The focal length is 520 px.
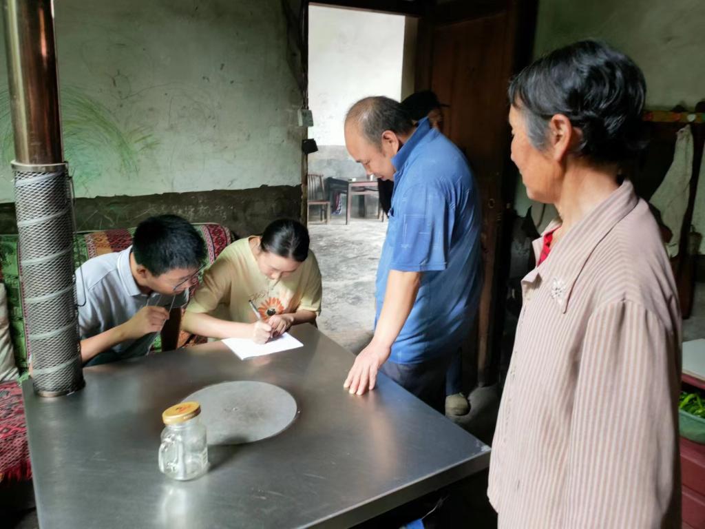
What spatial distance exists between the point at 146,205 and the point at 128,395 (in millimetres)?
1712

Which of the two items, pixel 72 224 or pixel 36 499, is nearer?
pixel 36 499

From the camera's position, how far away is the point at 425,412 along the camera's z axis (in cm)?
125

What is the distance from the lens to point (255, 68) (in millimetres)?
2918

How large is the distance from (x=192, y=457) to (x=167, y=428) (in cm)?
7

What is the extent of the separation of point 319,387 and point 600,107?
3.12ft

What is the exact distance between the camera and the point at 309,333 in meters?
1.78

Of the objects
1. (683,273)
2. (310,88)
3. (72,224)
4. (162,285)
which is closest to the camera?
(72,224)

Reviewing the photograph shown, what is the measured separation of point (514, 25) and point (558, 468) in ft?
8.07

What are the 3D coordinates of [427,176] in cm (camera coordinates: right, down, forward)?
(22, -26, 153)

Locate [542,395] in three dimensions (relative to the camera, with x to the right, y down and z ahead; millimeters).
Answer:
(295, 204, 804)

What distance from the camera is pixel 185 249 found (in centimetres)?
157

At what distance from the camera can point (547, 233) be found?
100 cm

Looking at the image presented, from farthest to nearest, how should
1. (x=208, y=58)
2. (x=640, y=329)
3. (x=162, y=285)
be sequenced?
1. (x=208, y=58)
2. (x=162, y=285)
3. (x=640, y=329)

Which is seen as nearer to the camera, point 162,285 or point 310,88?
point 162,285

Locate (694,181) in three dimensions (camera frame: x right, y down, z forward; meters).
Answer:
(1.41, -0.34, 2.12)

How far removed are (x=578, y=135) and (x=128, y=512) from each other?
954mm

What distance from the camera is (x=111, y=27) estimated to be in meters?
2.54

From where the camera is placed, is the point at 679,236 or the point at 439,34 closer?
the point at 679,236

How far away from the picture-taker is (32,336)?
1.24 m

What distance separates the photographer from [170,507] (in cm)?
91

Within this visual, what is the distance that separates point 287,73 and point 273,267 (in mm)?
1545

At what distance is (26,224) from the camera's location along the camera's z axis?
1171 mm
